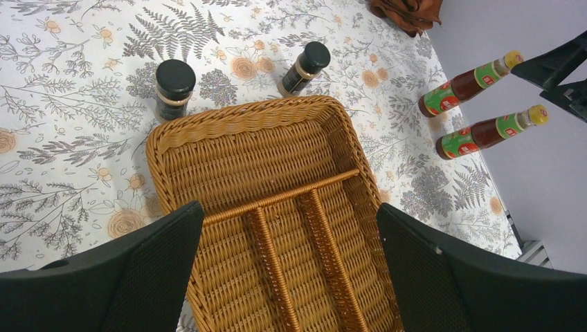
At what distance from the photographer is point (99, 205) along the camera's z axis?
0.349 meters

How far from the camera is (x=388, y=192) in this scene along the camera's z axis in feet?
1.791

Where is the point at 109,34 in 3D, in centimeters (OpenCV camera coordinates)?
(-25.4, -18.5, 40.2)

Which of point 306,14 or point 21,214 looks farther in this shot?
point 306,14

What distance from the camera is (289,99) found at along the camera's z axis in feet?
1.409

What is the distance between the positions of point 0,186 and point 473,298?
434mm

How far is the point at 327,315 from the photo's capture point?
0.427 meters

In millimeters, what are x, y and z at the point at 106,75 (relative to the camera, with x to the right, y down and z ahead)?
(-249, -124, 388)

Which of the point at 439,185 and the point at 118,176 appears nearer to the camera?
the point at 118,176

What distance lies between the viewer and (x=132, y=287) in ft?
0.269

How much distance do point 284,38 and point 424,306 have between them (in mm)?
520

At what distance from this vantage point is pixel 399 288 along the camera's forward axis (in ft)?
0.392

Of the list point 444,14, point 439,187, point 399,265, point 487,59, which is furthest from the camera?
point 444,14

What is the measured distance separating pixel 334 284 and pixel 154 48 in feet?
1.400

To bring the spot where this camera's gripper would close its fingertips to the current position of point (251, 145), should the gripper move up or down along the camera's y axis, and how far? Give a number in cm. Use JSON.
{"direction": "up", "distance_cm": 5.4}

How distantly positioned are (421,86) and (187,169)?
0.536 meters

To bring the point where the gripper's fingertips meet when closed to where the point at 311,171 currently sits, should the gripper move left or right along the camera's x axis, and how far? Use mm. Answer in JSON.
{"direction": "right", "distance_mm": 29}

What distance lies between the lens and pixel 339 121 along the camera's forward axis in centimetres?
46.7

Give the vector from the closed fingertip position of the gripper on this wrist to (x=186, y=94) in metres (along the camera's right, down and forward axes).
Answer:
(-0.119, -0.102, 0.181)

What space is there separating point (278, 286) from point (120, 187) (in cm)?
23.0

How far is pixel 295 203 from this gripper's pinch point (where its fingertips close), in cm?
30.1

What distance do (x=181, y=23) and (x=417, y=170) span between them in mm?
494

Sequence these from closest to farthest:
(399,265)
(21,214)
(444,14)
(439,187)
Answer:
1. (399,265)
2. (21,214)
3. (439,187)
4. (444,14)

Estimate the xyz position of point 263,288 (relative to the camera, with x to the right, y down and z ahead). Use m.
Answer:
(-0.042, 0.160, 0.397)

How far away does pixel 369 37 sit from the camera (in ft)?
2.066

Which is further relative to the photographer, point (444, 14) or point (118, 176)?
point (444, 14)

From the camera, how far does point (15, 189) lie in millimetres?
320
